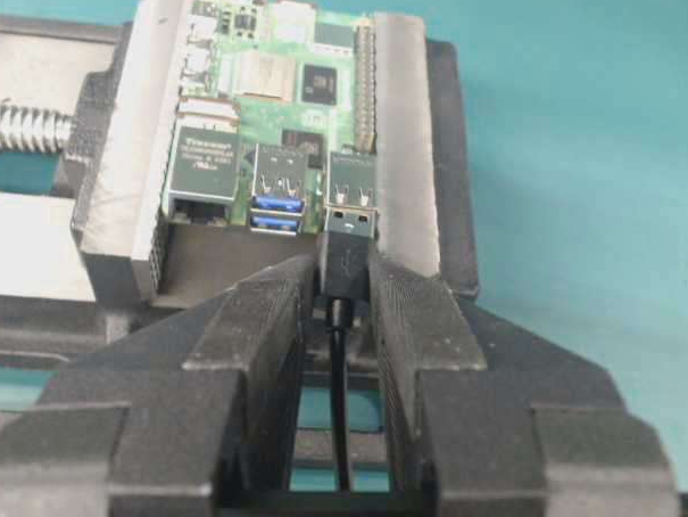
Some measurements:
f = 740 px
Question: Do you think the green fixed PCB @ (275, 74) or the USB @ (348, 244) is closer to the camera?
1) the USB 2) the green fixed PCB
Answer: 1)

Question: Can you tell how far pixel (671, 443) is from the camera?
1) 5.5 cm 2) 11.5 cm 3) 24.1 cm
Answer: 3)

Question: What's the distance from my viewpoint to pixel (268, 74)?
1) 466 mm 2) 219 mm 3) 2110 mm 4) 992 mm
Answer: 2)

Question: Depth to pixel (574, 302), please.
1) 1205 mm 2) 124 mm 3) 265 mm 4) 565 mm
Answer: 3)

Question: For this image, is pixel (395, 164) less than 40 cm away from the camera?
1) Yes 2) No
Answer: 1)

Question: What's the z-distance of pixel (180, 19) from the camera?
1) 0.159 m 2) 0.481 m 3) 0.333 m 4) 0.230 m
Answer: 4)

